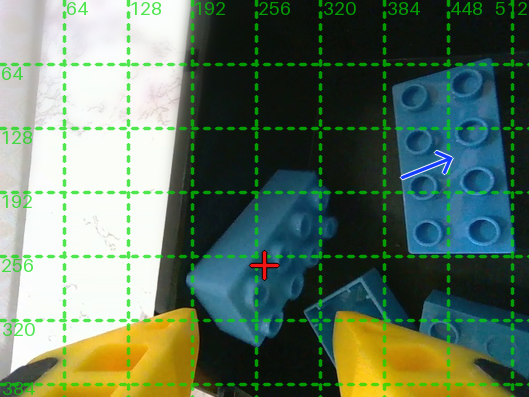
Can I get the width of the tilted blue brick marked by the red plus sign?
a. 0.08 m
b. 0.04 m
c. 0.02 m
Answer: b.
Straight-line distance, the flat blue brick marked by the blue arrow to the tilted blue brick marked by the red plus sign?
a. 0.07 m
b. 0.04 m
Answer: a.
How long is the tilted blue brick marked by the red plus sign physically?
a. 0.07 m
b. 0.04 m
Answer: a.
